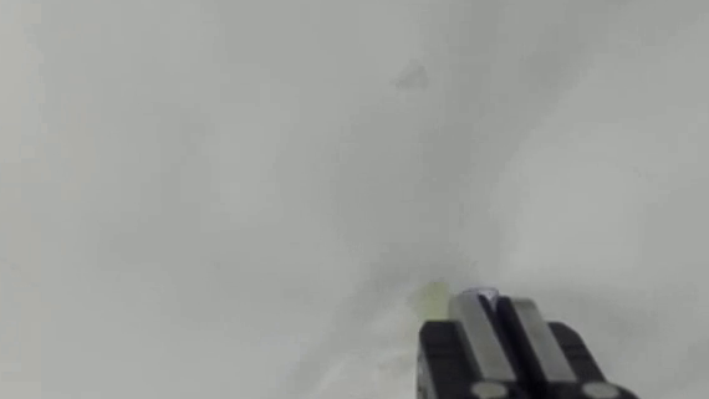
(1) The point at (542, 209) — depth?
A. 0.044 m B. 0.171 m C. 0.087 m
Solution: B. 0.171 m
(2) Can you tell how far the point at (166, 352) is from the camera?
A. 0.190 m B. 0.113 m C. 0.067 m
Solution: A. 0.190 m
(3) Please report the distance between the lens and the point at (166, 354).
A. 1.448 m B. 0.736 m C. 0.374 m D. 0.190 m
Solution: D. 0.190 m
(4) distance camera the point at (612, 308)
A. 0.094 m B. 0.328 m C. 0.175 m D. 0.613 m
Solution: C. 0.175 m
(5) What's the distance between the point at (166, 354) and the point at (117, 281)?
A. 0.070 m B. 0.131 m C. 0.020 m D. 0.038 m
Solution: C. 0.020 m
